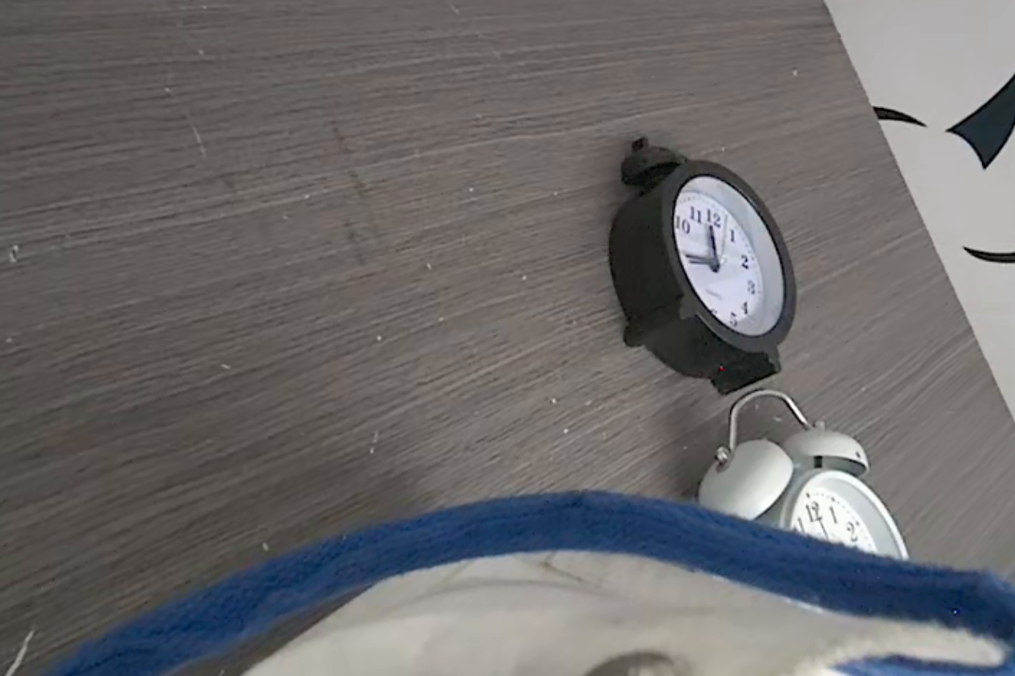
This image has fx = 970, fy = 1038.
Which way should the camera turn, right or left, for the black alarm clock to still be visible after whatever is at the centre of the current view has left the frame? right
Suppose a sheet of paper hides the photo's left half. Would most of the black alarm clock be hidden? no
